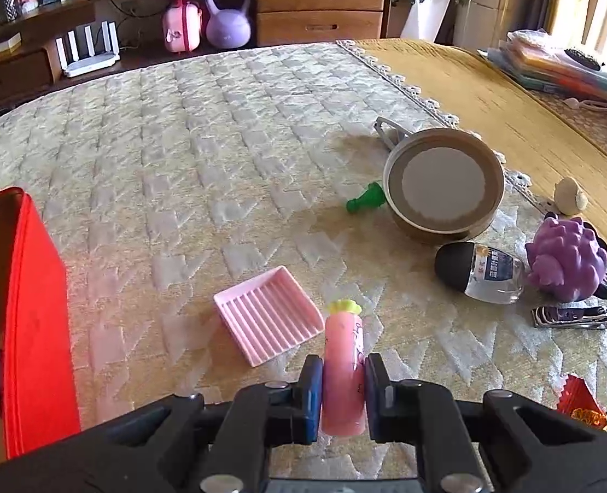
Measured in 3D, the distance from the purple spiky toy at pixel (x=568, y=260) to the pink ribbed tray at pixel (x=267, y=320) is 0.165 metres.
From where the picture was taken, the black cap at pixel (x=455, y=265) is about 0.218 metres away.
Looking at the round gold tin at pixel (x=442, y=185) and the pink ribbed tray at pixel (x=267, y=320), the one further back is the round gold tin.
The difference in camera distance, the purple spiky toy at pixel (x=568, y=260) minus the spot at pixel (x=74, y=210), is -0.087 metres.
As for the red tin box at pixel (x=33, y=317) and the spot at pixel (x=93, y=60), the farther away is the spot at pixel (x=93, y=60).
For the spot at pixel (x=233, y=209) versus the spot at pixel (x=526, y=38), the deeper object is the spot at pixel (x=526, y=38).
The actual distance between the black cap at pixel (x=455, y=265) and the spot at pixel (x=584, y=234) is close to 0.079 metres.
